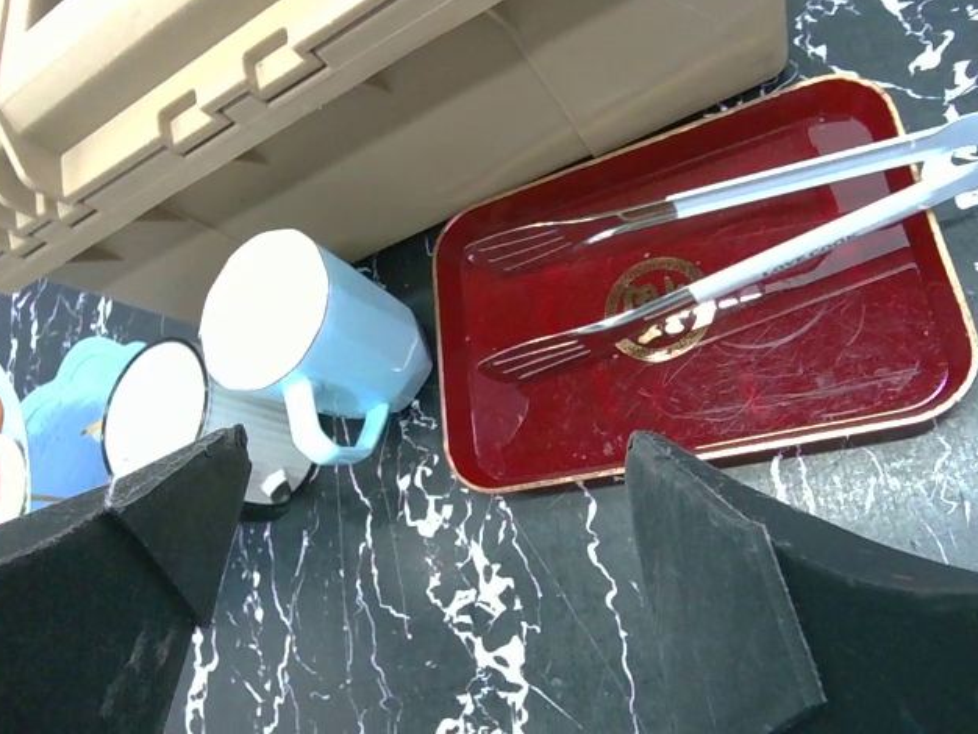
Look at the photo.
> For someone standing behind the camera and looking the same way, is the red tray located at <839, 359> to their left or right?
right
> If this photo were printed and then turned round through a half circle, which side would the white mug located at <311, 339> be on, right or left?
right
